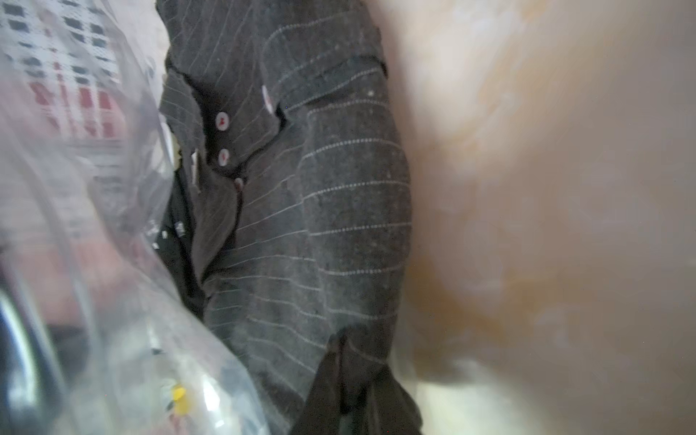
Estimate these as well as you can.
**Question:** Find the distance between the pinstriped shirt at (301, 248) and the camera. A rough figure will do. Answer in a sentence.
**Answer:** It's 0.12 m away.

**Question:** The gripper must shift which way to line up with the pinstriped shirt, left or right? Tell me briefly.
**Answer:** The pinstriped shirt? left.

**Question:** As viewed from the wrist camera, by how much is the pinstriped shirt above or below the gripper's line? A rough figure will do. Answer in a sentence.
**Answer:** It's 0.02 m up.

